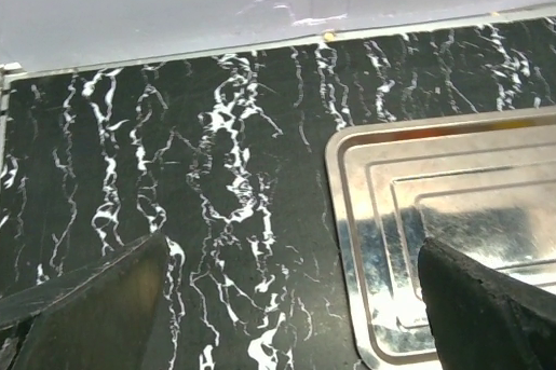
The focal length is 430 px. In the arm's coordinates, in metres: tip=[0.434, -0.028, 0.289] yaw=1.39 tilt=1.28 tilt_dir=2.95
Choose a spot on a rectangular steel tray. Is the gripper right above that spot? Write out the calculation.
Rectangular steel tray: pixel (534, 191)
Where the gripper would land: (284, 327)
Offset right in the picture ≈ 0.266 m
Offset up in the picture ≈ 0.141 m
Picture right, in the arm's axes = (cos(yaw), sin(yaw)) = (cos(1.39), sin(1.39)) = (0.180, 0.984)
Picture up, in the arm's axes = (-sin(yaw), cos(yaw)) = (-0.984, 0.180)
Move = offset right × picture right + offset up × picture up = 0.266 × (0.180, 0.984) + 0.141 × (-0.984, 0.180) = (-0.091, 0.287) m
Goal = tip + move = (0.434, -0.028) + (-0.091, 0.287) = (0.343, 0.259) m
Distance to move = √((-0.091)² + 0.287²) = 0.301 m
Lined up (within 0.02 m)? 0.301 ≥ 0.02, so no
